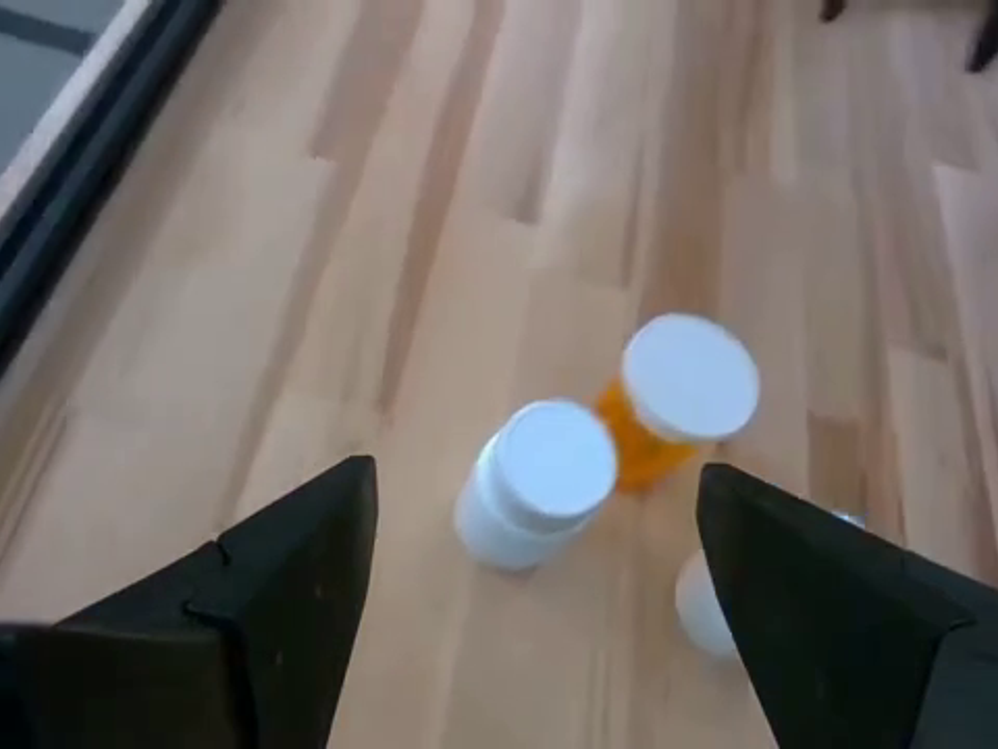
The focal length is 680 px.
The spot occupied by the pill bottle seen at (535, 492) is where the wide white cap seen at (554, 456) needs to end up; what move in the camera's left/right, up/down and forward/back directions gets it there? Measure in m. Positive means right and down and forward. Answer: [-0.006, 0.009, -0.005]
In this gripper camera view, is the wide white cap seen at (554, 456) too wide to fit between fingers that open to 0.07 m? (yes/no) Answer: No
